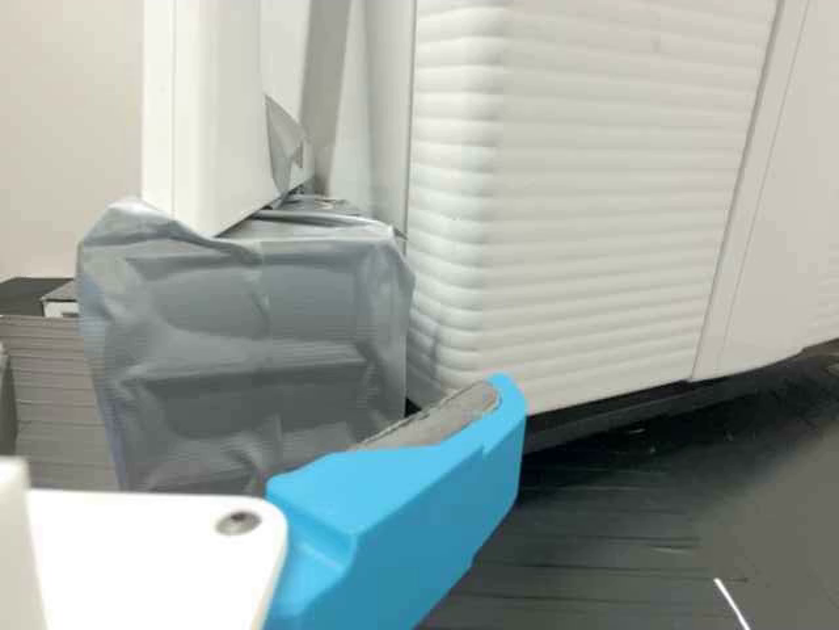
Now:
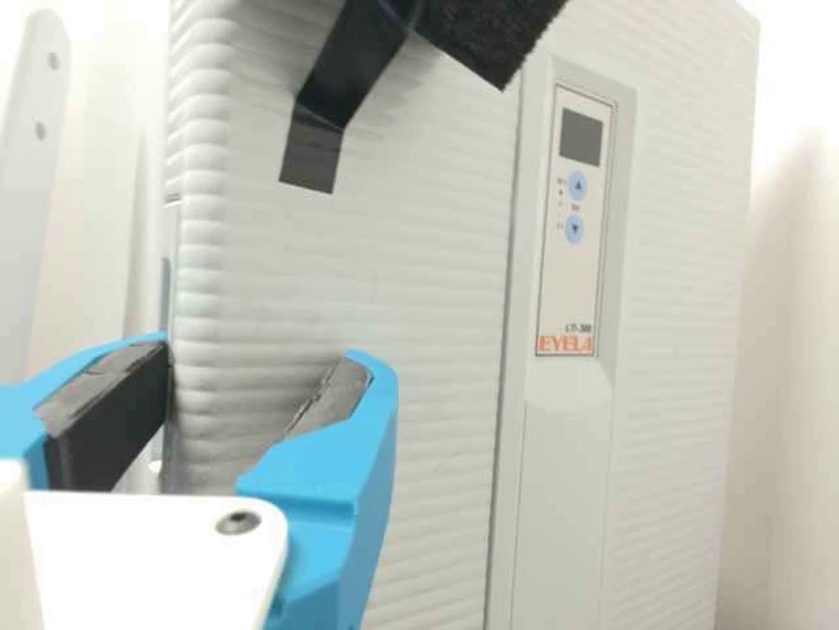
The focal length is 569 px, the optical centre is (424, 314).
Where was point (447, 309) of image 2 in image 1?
out of view
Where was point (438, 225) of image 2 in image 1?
out of view
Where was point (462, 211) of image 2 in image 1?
out of view
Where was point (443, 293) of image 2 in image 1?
out of view
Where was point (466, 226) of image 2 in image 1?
out of view
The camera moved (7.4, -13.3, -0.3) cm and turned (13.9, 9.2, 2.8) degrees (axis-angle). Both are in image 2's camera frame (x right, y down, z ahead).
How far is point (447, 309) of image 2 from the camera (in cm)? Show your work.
Same point in image 1: out of view, so can't triangulate
Depth ≈ 14.7 cm
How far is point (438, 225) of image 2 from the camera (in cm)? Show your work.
Same point in image 1: out of view, so can't triangulate
Depth ≈ 14.4 cm
